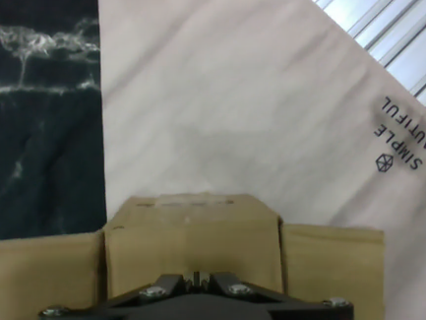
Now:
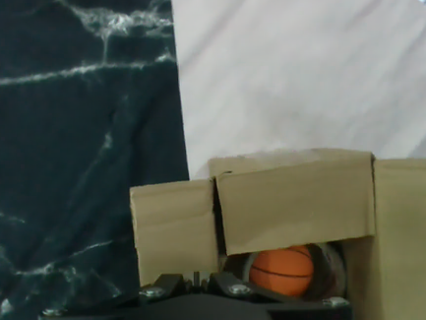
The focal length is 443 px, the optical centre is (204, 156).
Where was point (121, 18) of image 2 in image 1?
[43, 39]
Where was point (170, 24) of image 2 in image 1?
[97, 49]
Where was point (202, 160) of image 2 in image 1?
[121, 198]
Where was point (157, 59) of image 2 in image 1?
[80, 86]
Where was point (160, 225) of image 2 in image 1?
[28, 287]
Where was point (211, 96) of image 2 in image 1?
[135, 130]
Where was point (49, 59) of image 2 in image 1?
out of view
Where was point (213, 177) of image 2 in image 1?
[102, 232]
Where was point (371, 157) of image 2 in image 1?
[278, 219]
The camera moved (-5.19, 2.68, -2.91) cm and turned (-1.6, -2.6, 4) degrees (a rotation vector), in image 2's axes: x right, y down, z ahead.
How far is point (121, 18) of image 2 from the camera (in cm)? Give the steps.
In image 1: (43, 39)
Lens distortion: small
With the camera's turn undone = (43, 39) rotated by (1.6, 2.6, -4) degrees = (56, 38)
Shift in x = 56 - 121 = -65 px
Pixels from centre = 56 - 204 = -148 px
Depth = (focal length · move right - pixels from centre · move ahead) / shift = (443 · (-5.19) - (-148) · (-2.91)) / (-65) = (-2299.17 - 430.68) / (-65) = -2729.85 / (-65) = 42.0 cm
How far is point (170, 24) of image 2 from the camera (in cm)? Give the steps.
In image 1: (97, 49)
Lens distortion: small
With the camera's turn undone = (97, 49) rotated by (1.6, 2.6, -4) degrees = (110, 44)
Shift in x = 110 - 170 = -60 px
Pixels from centre = 110 - 204 = -94 px
Depth = (focal length · move right - pixels from centre · move ahead) / shift = (443 · (-5.19) - (-94) · (-2.91)) / (-60) = (-2299.17 - 273.54) / (-60) = -2572.71 / (-60) = 42.9 cm
